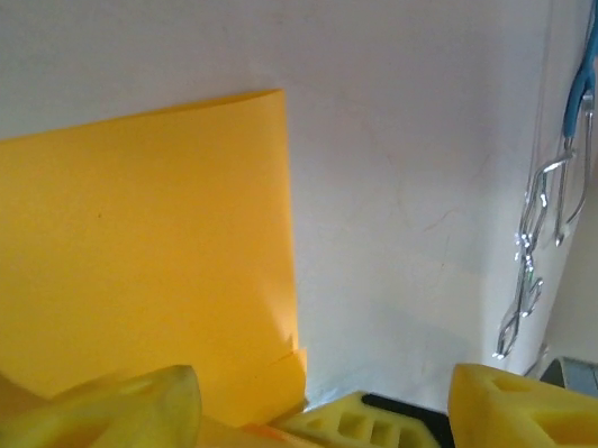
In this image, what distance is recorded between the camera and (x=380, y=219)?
0.201 meters

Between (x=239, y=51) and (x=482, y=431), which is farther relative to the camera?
(x=239, y=51)

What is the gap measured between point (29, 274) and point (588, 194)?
725mm

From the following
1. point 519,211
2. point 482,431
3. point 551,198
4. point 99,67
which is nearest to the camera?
point 482,431

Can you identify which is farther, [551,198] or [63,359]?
[551,198]

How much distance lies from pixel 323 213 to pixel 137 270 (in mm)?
75

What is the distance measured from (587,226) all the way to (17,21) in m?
0.734

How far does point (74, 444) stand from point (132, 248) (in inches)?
1.97

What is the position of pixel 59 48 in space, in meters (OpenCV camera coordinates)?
(-0.048, -0.035, 0.090)

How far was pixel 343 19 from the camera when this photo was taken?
5.83 inches

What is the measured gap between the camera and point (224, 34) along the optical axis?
0.117m

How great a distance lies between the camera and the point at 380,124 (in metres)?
0.181

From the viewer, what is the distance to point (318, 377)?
0.646 feet

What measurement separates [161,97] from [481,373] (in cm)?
9.4

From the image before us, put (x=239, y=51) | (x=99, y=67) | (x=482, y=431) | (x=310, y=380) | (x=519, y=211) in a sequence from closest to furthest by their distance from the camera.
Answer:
(x=482, y=431)
(x=99, y=67)
(x=239, y=51)
(x=310, y=380)
(x=519, y=211)

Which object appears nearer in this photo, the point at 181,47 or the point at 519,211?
the point at 181,47

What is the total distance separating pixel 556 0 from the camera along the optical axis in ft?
0.987

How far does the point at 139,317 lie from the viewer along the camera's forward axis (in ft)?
0.395

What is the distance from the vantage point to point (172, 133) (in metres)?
0.113

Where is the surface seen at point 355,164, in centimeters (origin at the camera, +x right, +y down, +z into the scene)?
(2.3, -2.4, 17.6)

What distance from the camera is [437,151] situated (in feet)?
0.737

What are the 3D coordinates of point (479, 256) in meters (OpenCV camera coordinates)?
(0.132, 0.024, 0.317)
